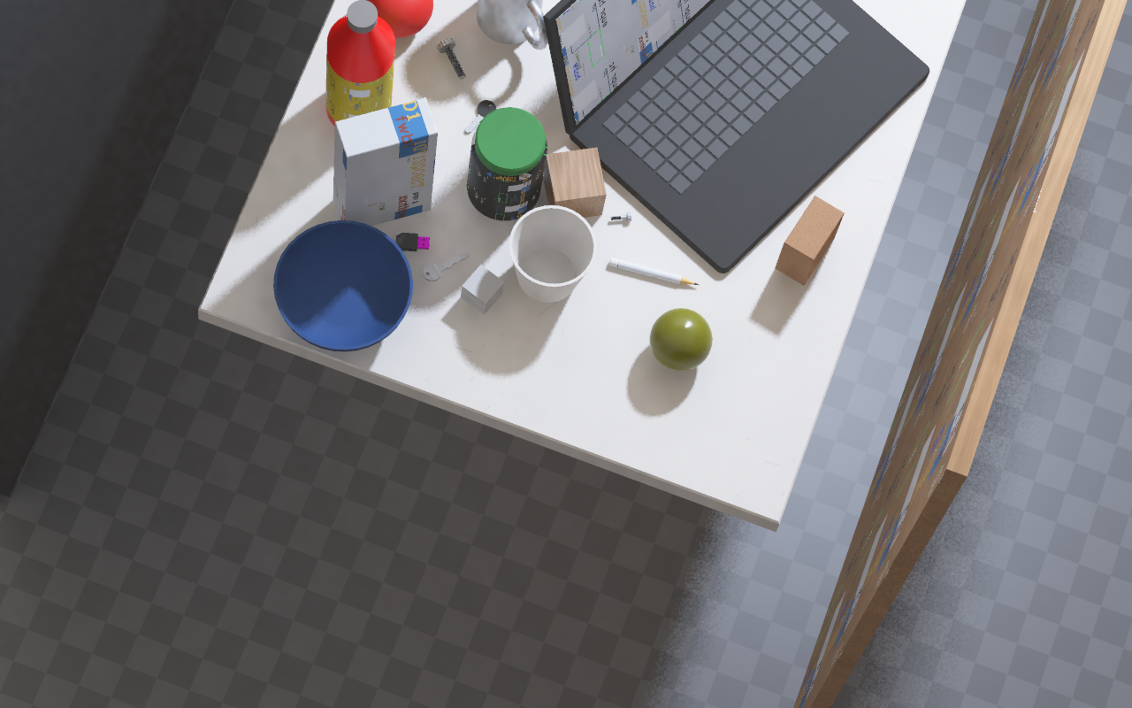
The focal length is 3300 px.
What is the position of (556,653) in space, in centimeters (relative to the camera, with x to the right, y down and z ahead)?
(-1.2, 37.7, 415.0)

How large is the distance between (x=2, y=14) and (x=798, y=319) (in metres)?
0.860

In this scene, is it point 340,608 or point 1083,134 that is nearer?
point 340,608

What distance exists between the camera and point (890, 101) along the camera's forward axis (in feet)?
11.331

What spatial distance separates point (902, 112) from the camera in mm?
3463

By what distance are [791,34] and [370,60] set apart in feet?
1.583

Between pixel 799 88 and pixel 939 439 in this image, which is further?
pixel 799 88

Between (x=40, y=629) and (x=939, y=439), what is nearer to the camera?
(x=939, y=439)

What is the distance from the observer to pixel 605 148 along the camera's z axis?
3410mm

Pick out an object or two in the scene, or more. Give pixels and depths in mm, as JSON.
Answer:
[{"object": "key", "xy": [439, 269], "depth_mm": 3358}, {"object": "bottle", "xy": [359, 64], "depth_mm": 3259}]

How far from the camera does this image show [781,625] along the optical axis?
13.731 ft

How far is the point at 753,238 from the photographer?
338.7 centimetres

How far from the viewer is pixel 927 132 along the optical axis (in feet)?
14.585

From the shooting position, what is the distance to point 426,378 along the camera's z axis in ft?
10.887

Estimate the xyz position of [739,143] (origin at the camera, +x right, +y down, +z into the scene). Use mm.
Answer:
(180, -218, 3423)

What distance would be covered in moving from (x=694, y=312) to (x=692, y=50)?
1.026ft

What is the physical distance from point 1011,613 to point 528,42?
1.189 meters

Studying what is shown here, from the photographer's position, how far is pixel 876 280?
4.363m
